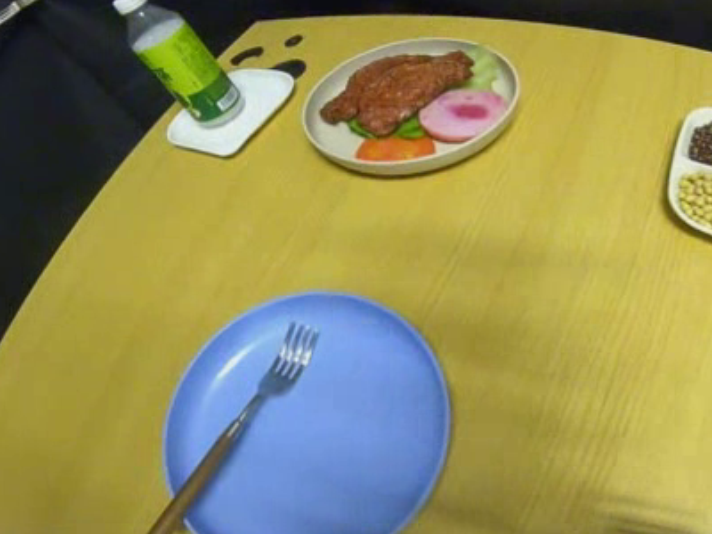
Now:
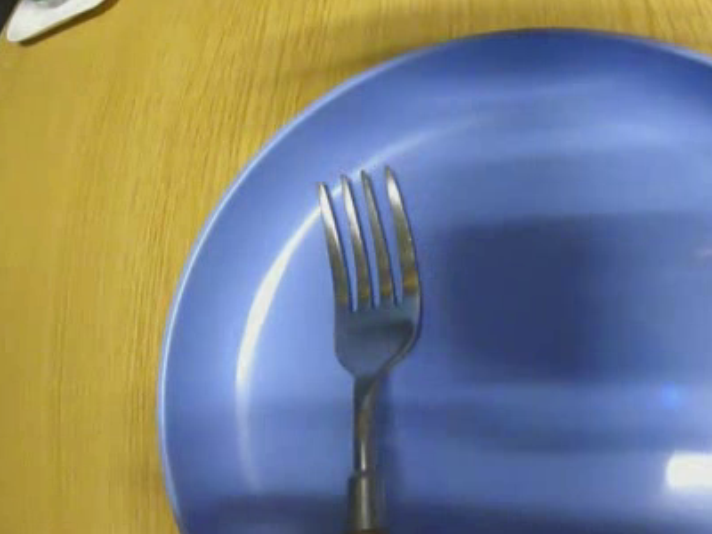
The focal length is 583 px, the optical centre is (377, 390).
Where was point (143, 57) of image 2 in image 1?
[233, 212]
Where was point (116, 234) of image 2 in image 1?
[181, 305]
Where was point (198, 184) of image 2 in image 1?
[228, 300]
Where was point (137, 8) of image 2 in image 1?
[245, 168]
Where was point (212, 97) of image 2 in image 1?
[254, 258]
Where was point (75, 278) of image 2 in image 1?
[151, 316]
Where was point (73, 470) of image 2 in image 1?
[105, 406]
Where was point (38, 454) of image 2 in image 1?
[87, 393]
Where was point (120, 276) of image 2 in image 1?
[174, 326]
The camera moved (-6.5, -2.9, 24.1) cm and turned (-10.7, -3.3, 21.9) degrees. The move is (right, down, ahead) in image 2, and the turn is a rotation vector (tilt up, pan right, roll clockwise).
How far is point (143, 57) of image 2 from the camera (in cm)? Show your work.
Match in image 1: (233, 212)
Lens distortion: too large to triangulate
Estimated depth ≈ 22.5 cm
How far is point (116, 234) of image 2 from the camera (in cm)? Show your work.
Match in image 1: (181, 305)
Lens distortion: too large to triangulate
Estimated depth ≈ 22.0 cm
